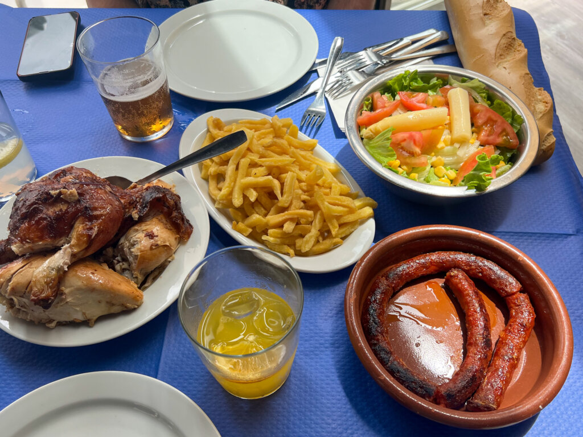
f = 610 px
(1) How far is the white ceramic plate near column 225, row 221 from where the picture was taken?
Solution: 0.597 m
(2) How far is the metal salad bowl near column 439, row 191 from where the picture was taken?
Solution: 0.592 m
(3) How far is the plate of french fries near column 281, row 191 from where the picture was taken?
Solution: 0.614 m
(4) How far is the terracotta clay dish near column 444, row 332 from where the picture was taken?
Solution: 0.513 m
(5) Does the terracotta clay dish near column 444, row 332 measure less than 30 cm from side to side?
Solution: Yes
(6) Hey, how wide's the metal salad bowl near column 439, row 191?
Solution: 0.197 m
